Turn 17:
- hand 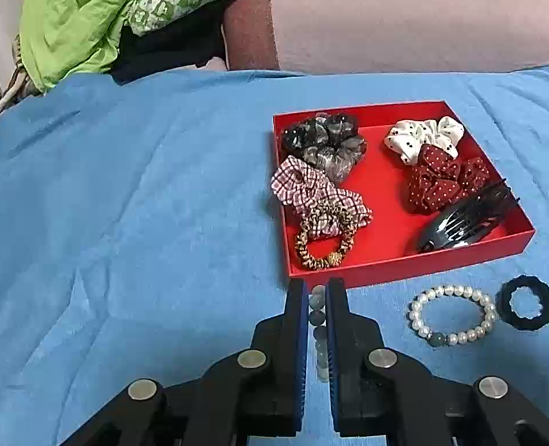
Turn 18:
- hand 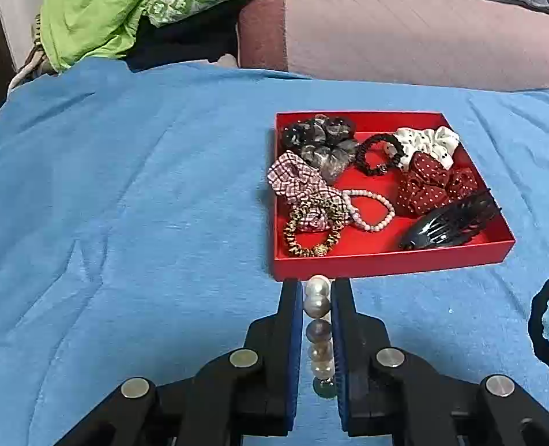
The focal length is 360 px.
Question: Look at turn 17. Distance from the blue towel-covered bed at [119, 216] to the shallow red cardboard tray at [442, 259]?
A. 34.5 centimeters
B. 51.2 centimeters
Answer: A. 34.5 centimeters

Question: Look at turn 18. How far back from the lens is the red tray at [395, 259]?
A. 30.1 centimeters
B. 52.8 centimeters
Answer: A. 30.1 centimeters

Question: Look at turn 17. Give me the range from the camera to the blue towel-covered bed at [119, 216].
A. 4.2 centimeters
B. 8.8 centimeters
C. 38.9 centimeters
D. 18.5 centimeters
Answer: C. 38.9 centimeters

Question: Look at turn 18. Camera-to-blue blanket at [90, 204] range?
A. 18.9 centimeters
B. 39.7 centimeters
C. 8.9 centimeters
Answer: B. 39.7 centimeters

